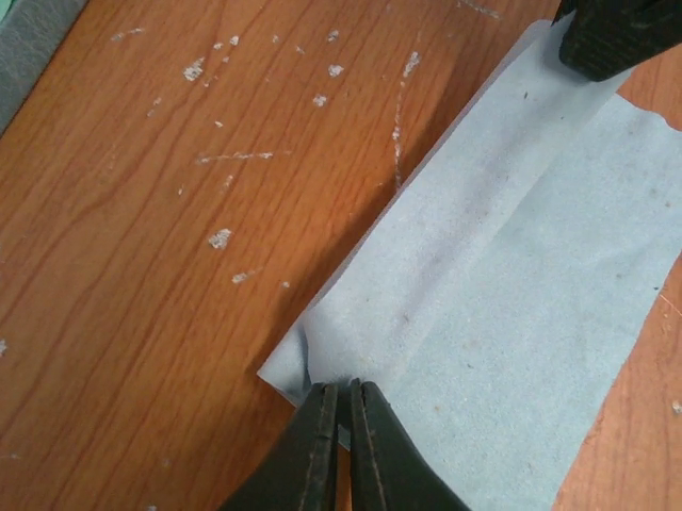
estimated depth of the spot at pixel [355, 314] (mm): 103
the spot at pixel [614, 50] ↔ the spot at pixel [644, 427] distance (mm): 94
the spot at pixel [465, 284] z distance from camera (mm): 111
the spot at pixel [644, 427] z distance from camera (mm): 104
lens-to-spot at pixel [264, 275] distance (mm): 111
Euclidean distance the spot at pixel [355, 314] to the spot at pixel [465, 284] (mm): 31
